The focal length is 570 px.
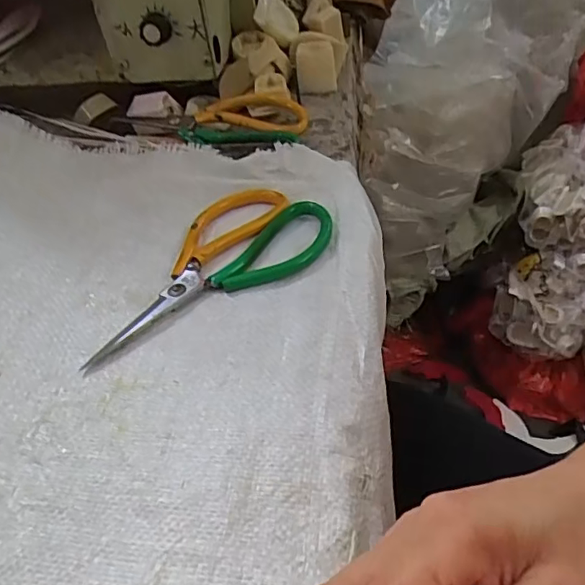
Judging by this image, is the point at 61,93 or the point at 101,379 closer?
the point at 101,379

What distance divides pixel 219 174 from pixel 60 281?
14.9 centimetres

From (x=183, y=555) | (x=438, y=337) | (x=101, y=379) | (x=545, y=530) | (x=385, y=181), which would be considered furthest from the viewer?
(x=438, y=337)

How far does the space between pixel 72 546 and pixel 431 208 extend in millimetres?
835

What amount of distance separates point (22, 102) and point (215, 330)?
38.6cm

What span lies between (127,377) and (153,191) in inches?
7.47

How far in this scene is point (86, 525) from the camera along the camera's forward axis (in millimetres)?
274

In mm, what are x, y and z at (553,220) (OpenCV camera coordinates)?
(460, -126, 1004)

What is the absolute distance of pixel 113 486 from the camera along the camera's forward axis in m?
0.29

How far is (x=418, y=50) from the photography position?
95.6 cm

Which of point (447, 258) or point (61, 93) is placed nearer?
point (61, 93)

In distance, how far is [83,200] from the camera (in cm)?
47.1

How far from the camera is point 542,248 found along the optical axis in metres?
1.04

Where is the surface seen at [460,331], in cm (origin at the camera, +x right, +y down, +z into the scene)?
(34.9, 8.0, 118.9)

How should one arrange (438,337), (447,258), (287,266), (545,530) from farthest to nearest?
(438,337)
(447,258)
(287,266)
(545,530)

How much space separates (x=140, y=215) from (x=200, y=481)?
0.794 ft

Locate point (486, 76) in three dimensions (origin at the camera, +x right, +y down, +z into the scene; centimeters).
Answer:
(31.2, -34.8, 91.6)

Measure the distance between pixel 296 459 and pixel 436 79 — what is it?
817 mm

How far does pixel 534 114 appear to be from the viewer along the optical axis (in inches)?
39.28

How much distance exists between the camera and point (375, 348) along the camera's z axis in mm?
342

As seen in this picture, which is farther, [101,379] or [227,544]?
[101,379]

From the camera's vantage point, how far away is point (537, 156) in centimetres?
110.3

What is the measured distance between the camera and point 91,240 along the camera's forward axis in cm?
43.8
